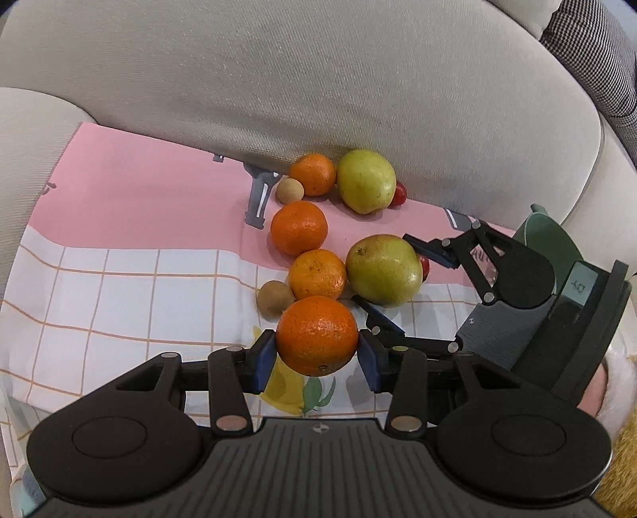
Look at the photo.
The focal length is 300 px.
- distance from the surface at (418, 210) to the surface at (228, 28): 11.7 inches
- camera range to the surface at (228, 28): 7.9 inches
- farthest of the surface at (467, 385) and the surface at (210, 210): The surface at (210, 210)
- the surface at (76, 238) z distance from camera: 7.3 inches
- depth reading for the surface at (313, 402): 8.3 inches
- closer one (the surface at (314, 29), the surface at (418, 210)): The surface at (314, 29)
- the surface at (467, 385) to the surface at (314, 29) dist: 11.6 inches
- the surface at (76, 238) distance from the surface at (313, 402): 9.3 inches
